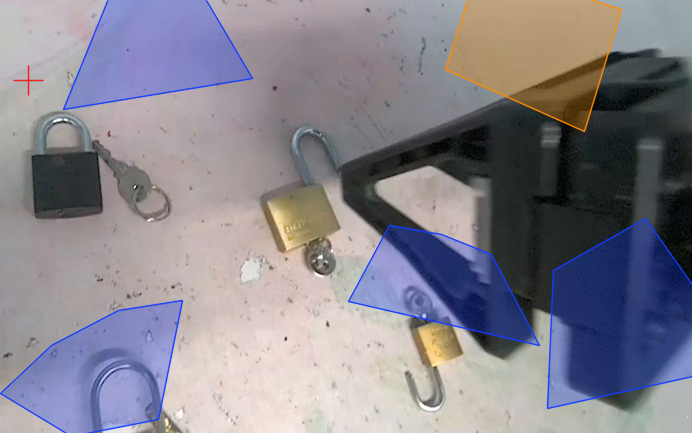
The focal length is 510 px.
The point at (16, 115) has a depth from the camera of 23 cm.
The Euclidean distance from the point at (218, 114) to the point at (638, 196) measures 21 cm.
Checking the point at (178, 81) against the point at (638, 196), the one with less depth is the point at (638, 196).
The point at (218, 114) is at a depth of 28 cm.
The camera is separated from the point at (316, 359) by 27 cm.
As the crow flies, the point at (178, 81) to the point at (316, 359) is 16 cm.
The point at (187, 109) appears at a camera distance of 28 cm.
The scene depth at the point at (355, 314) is 29 cm.
